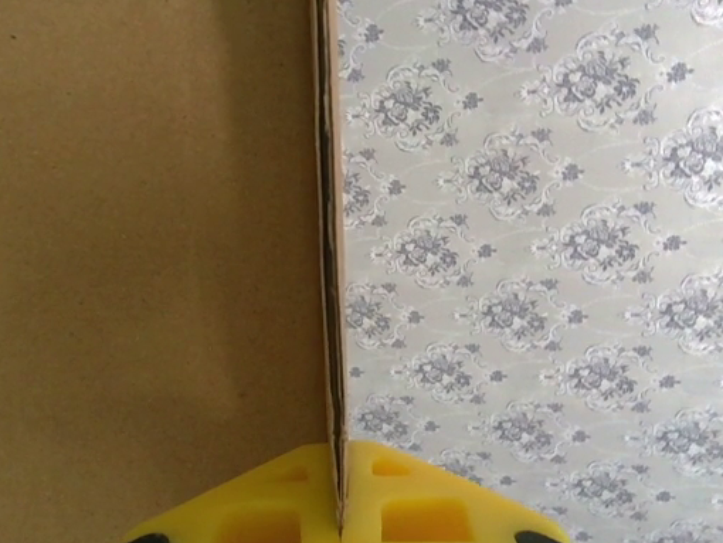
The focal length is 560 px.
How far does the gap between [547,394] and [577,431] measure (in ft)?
0.142

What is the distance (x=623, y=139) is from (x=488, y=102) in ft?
0.308

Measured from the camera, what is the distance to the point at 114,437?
133 mm

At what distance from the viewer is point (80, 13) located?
112 mm

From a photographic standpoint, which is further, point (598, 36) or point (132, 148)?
point (598, 36)

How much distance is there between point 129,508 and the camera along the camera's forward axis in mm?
135

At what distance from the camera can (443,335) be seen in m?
0.484

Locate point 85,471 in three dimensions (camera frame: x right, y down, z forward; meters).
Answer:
(-0.069, 0.050, 0.136)

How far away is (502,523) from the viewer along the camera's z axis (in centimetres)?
6.7

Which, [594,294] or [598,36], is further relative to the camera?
[594,294]

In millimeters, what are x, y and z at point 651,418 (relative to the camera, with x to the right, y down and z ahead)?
(235, 120, 460)

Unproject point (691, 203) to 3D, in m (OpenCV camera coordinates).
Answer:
(0.225, -0.047, 0.387)

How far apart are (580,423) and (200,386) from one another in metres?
0.430

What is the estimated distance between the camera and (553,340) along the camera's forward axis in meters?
0.457

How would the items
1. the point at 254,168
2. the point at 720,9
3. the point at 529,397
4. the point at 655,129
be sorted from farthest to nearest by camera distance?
the point at 529,397
the point at 655,129
the point at 720,9
the point at 254,168

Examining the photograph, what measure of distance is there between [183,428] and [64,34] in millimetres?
92

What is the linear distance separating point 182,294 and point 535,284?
36.3 cm

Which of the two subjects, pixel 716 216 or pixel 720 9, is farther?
pixel 716 216

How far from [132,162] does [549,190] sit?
348 millimetres

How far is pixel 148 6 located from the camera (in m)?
0.111

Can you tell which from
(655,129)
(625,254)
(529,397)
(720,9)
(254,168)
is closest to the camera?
(254,168)

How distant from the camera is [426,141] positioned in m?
0.420

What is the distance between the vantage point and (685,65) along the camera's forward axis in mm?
355
